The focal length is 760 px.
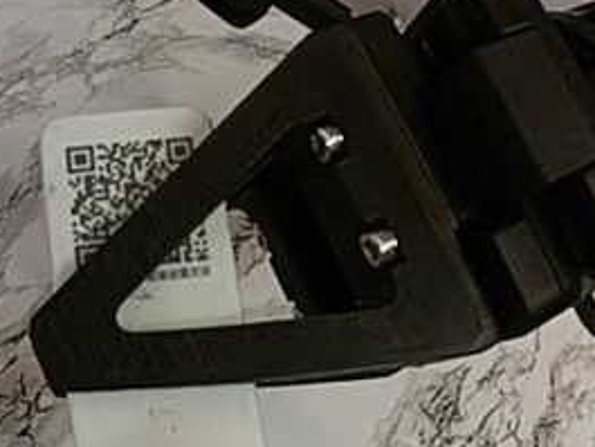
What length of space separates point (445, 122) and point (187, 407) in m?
0.071

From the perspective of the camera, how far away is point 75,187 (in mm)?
142

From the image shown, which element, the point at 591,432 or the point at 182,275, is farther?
the point at 591,432

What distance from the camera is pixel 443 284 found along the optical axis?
131 millimetres

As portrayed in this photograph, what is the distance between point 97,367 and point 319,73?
6.7cm

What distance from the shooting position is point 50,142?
5.64 inches

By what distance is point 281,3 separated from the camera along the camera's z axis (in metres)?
0.177

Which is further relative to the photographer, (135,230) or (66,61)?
(66,61)

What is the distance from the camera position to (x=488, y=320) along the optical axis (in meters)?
0.130

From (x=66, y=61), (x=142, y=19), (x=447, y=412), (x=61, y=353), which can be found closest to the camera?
(x=61, y=353)

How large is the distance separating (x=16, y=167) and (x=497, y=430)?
0.251 metres

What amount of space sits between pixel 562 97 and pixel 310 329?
5.9 cm

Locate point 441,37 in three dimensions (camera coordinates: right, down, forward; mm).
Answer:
(28, -36, 142)

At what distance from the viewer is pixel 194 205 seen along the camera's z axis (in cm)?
13.5

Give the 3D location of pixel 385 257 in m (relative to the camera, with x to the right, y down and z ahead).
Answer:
(0.015, 0.006, 0.132)

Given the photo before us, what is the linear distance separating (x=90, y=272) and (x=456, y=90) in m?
0.073

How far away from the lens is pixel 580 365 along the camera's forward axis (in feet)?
1.232

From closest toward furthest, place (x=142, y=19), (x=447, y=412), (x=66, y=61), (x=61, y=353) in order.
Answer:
(x=61, y=353) → (x=447, y=412) → (x=66, y=61) → (x=142, y=19)

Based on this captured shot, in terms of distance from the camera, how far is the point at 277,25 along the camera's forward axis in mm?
479

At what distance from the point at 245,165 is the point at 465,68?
0.140ft

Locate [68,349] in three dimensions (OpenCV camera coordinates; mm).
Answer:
(-41, 22, 130)

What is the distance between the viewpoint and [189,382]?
13.2 cm

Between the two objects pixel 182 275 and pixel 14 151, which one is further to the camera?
pixel 14 151
